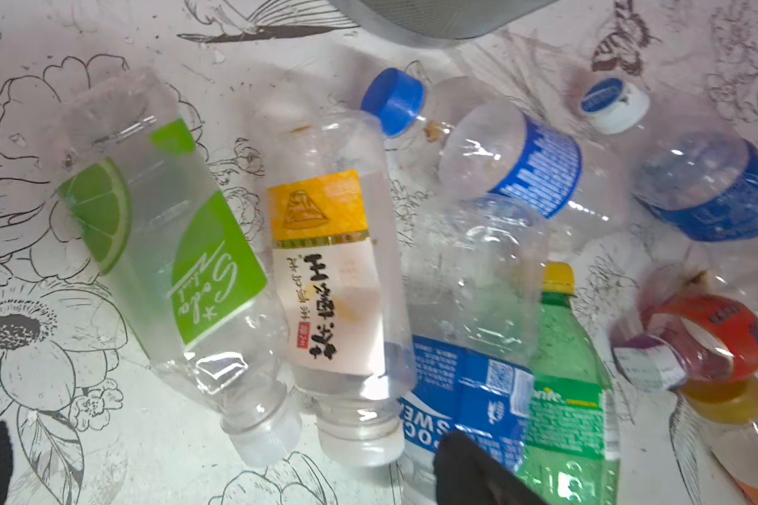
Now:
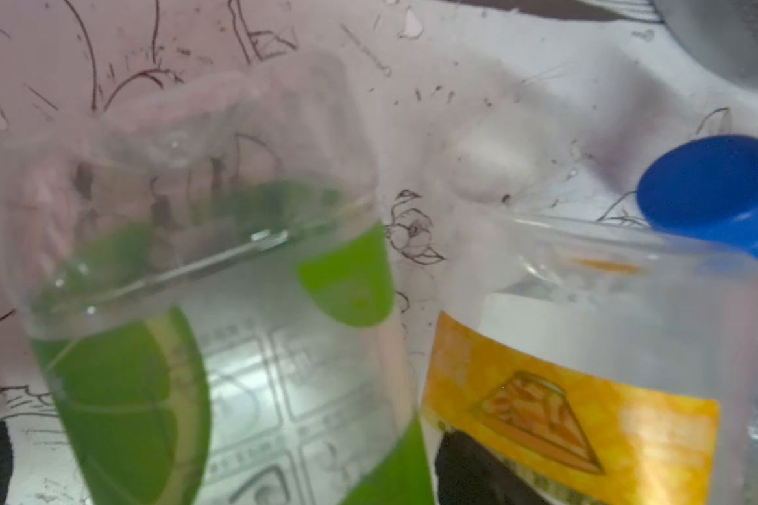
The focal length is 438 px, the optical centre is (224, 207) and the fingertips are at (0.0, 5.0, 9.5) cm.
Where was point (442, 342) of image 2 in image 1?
[269, 202]
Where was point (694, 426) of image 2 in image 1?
[350, 182]
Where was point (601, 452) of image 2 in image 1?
[325, 211]
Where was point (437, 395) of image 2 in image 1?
[273, 229]
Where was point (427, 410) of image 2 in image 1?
[271, 240]
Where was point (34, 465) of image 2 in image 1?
[68, 319]
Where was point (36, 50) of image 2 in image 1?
[34, 106]
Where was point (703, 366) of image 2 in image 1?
[347, 157]
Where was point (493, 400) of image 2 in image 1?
[288, 214]
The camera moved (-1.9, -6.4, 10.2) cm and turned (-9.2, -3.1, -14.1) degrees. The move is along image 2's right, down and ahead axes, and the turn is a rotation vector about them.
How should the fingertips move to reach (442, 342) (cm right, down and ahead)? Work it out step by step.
Same point in image 1: (269, 202)
Lens distortion: small
Corrected for the turn = (269, 202) rotated by (9.2, 3.1, 14.1) degrees = (302, 146)
Shift in y = 146 − 342 = -196 px
Pixels from centre = 146 − 207 = -61 px
Depth = (focal length × move down − pixels from centre × move ahead) ÷ shift = (438 × (-6.4) − (-61) × 10.2) ÷ (-196) = (-2803.2 − (-622.2)) ÷ (-196) = -2181 ÷ (-196) = 11.1 cm
Right of the camera ≈ 5.5 cm
Down from the camera ≈ 3.2 cm
From the fingertips = (right, down, depth) − fingertips = (5.5, 3.2, 11.1) − (0.0, 5.0, 9.5) = (5.5, -1.8, 1.6) cm
Would the fingertips close on that exact spot? no
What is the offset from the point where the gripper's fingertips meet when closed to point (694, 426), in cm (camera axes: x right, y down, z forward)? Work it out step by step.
Same point in image 1: (350, 182)
Lens distortion: small
Corrected for the turn = (350, 182) rotated by (9.2, 3.1, 14.1) degrees = (389, 146)
Shift in x = 389 − 694 = -305 px
Pixels from centre = 389 − 224 = 165 px
Depth = (focal length × move right − pixels from centre × move ahead) ÷ shift = (438 × (-1.9) − 165 × 10.2) ÷ (-305) = (-832.2 − 1683) ÷ (-305) = -2515.2 ÷ (-305) = 8.2 cm
Right of the camera ≈ 8.9 cm
Down from the camera ≈ 3.9 cm
From the fingertips = (right, down, depth) − fingertips = (8.9, 3.9, 8.2) − (0.0, 5.0, 9.5) = (8.9, -1.1, -1.3) cm
Would the fingertips close on that exact spot? no
